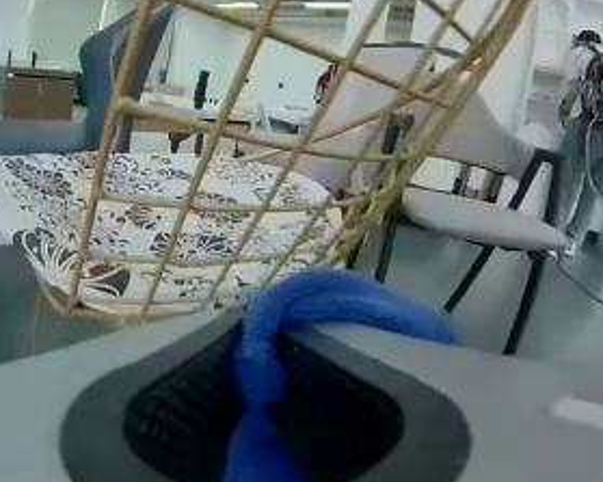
How far away from the viewer does the spot at pixel <517, 61> sit?
A: 7.5 feet
B: 14.2 feet
C: 27.1 feet
Answer: A
depth of the spot at pixel <286, 128>
A: 6.0 feet
B: 9.9 feet
Answer: A
For this image, determine the depth of the spot at pixel <68, 102>.
A: 18.4 feet
B: 9.1 feet
C: 4.5 feet
D: 37.3 feet
Answer: B
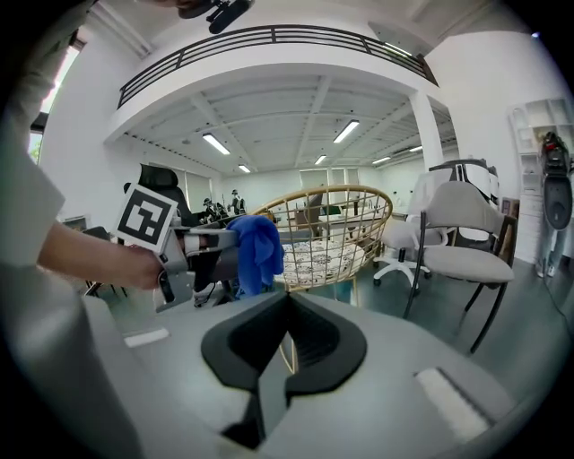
How far away from the viewer does the blue cloth at <257, 250> sit?
A: 1.1 feet
B: 0.7 feet
C: 2.4 feet
D: 1.6 feet
Answer: B
depth of the spot at pixel <314, 141>
A: 49.6 feet
B: 25.0 feet
C: 12.6 feet
D: 6.4 feet
Answer: C
For this image, determine the depth of the spot at pixel <266, 259>.
A: 0.7 feet
B: 1.3 feet
C: 0.2 feet
D: 0.4 feet
Answer: A
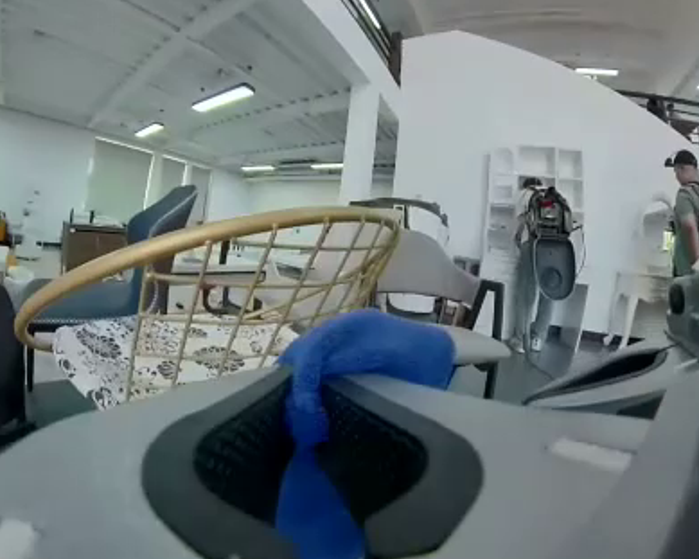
How far away from the viewer does the spot at pixel <144, 15> sit?
A: 4.0 feet
B: 2.0 feet
Answer: A
depth of the spot at pixel <205, 347>
A: 1.6 feet
B: 1.0 feet
Answer: A
For this image, determine the depth of the spot at pixel <132, 293>.
A: 10.5 feet
B: 2.4 feet
C: 5.0 feet
D: 22.2 feet
Answer: B
